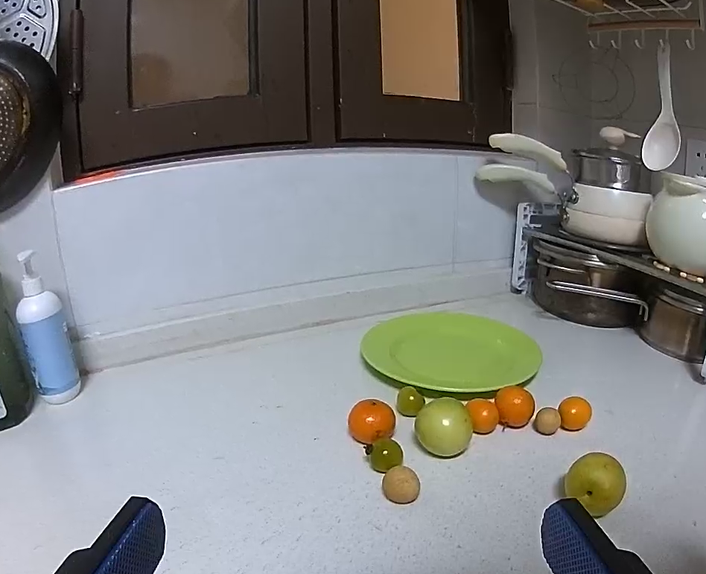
Figure out whether point (408,371) or point (382,28) is nearer the camera.
Answer:
point (408,371)
how far apart point (408,371) and point (197,165)
(in mm) A rough figure will do. Digits only.
Answer:
365
Report the depth value at point (197,165). (in mm) A rough figure will do. Digits only.
Answer:
551
Depth comparison between point (278,545) and point (336,173): which is farther?
Answer:
point (336,173)
